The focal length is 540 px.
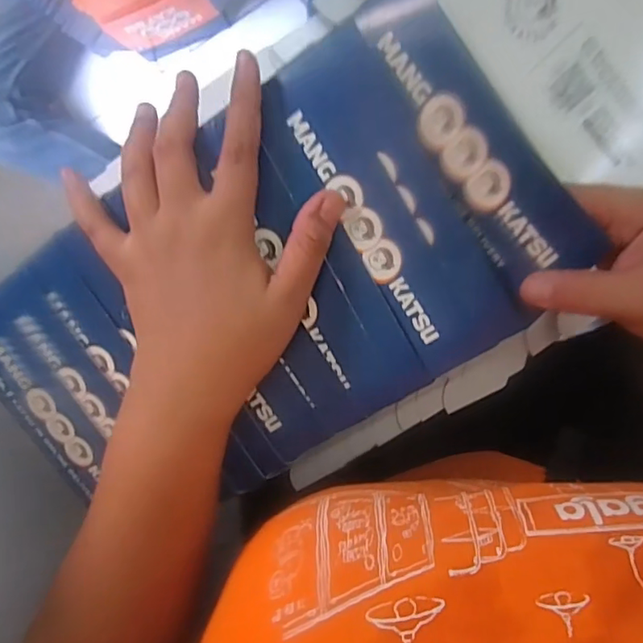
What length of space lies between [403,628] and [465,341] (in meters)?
0.15

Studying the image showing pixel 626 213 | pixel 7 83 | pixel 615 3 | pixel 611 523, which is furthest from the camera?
pixel 7 83

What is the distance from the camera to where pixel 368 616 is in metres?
0.21

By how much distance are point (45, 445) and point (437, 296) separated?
266 millimetres

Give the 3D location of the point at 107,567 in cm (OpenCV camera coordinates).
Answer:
(-11.1, 13.0, 27.6)

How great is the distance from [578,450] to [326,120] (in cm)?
36.2

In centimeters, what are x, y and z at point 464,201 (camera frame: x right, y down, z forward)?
(7.3, -5.8, 27.7)

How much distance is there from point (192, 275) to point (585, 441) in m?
0.38

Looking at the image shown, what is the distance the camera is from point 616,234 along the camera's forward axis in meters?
0.26

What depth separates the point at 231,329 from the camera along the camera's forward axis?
0.880ft

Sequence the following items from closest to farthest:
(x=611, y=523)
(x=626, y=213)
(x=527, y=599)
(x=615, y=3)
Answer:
(x=527, y=599), (x=611, y=523), (x=626, y=213), (x=615, y=3)

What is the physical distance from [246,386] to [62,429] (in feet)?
0.48

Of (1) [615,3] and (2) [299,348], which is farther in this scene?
(1) [615,3]

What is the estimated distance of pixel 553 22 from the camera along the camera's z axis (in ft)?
1.20

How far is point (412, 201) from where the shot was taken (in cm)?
28.0

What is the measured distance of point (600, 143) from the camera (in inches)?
14.42

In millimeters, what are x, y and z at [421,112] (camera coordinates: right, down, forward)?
(49, -96, 270)

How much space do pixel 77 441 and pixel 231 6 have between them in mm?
957

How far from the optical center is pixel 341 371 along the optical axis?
303mm

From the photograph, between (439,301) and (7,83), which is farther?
(7,83)

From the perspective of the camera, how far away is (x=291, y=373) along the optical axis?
30.7cm

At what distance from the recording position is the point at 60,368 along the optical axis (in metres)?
0.33

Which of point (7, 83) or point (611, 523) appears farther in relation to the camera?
point (7, 83)
